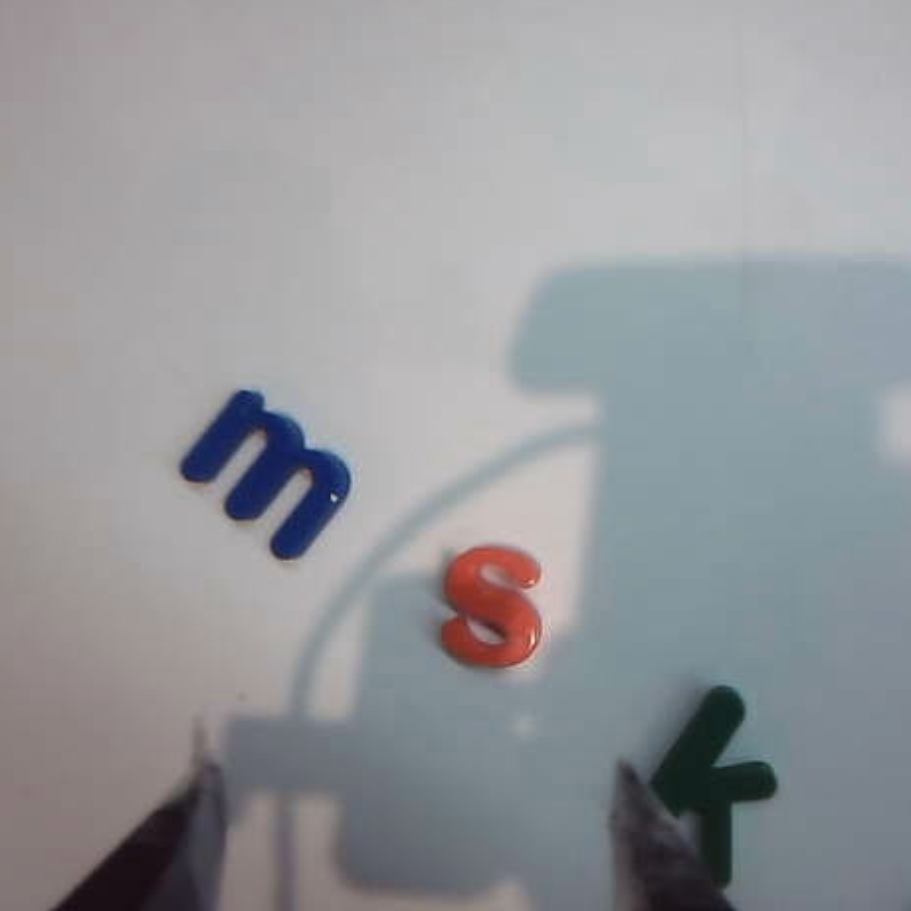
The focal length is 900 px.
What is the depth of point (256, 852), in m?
0.184
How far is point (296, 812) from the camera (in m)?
0.184
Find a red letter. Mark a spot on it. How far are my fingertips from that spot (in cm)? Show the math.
Where the fingertips would meet: pixel (416, 783), depth ≈ 9.6 cm
Red letter: pixel (496, 605), depth ≈ 17.8 cm
Ahead = object depth − fingertip depth = 17.8 − 9.6 = 8.2 cm
Right of the fingertips ≈ 0.8 cm
Down from the fingertips ≈ -0.3 cm
Straight-line distance = √(ahead² + right² + down²) = √(8.2² + 0.8² + (-0.3)²) = 8.2 cm
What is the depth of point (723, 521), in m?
0.176
